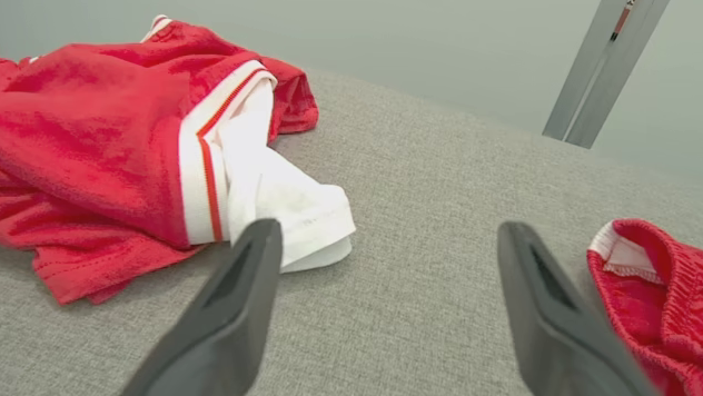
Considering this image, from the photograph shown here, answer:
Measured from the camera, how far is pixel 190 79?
0.272 metres

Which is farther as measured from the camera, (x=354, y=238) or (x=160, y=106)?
(x=354, y=238)

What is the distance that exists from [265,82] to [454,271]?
0.136m

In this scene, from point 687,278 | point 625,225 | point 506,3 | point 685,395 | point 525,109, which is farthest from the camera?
point 525,109

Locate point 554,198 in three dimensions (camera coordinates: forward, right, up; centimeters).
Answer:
(35.7, 13.6, 0.0)

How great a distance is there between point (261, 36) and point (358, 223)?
0.587 metres

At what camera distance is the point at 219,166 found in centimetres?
22.9

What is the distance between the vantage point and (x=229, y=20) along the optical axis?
0.804m

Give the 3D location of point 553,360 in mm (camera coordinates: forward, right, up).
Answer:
(77, 30, -24)

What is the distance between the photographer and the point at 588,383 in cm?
6.9

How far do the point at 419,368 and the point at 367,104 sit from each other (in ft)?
0.834

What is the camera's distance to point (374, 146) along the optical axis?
36.9 centimetres

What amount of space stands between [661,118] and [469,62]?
0.276 metres

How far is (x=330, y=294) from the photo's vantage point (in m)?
0.249

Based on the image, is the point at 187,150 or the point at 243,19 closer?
the point at 187,150

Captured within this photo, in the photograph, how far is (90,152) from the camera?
22.8 cm

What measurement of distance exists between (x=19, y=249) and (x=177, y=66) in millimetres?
110

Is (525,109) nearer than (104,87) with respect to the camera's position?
No

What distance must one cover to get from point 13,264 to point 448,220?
216mm

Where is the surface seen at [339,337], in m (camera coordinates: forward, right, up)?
(0.231, -0.005, -0.060)

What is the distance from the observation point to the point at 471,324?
0.250 metres

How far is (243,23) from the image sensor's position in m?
0.804

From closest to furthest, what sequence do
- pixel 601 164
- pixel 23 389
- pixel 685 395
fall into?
1. pixel 23 389
2. pixel 685 395
3. pixel 601 164
